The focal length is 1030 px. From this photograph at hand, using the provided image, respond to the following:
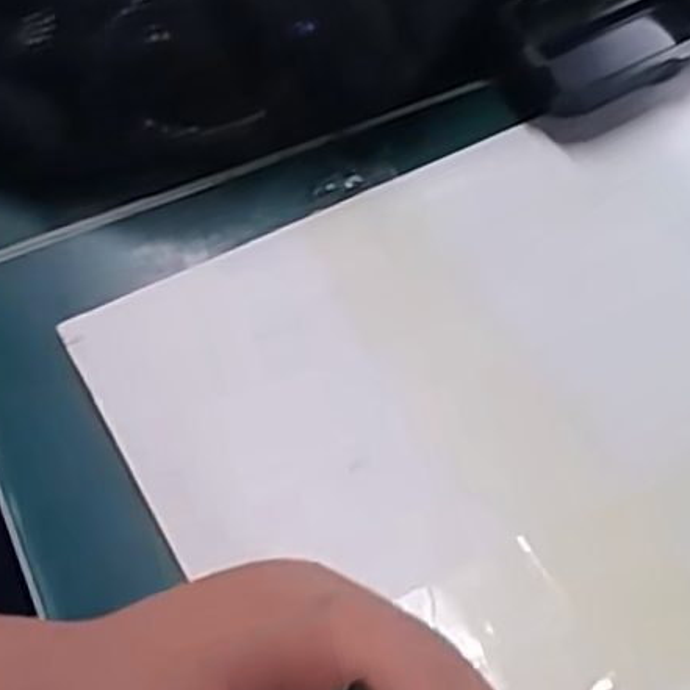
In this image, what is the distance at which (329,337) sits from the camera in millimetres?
352

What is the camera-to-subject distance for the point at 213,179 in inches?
14.76

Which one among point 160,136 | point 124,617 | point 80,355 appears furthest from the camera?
point 160,136

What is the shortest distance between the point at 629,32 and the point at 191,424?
0.245 m

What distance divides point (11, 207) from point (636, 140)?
0.234 meters

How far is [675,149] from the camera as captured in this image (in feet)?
1.281

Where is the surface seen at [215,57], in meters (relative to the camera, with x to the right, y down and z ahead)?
(-0.047, -0.105, 0.364)

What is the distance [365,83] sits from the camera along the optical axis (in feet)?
1.273

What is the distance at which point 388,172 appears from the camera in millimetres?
376

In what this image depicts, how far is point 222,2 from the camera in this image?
361 millimetres

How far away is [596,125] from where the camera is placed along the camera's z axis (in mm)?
392

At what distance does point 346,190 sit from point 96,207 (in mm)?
90

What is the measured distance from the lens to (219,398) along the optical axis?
1.115 ft

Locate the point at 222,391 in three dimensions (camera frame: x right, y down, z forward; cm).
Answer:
(-4.0, 1.4, 34.0)

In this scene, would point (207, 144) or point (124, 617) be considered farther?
point (207, 144)

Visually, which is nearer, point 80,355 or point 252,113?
point 80,355

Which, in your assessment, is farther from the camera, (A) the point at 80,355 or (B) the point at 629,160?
(B) the point at 629,160

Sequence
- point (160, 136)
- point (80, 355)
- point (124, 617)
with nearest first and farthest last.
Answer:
point (124, 617) < point (80, 355) < point (160, 136)

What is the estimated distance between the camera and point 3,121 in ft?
1.202

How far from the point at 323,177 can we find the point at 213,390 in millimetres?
91

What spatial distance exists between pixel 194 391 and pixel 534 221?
0.140 m

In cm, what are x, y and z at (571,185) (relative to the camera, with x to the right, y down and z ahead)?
(8.5, -6.1, 38.3)

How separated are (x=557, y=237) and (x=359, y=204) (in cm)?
7.5
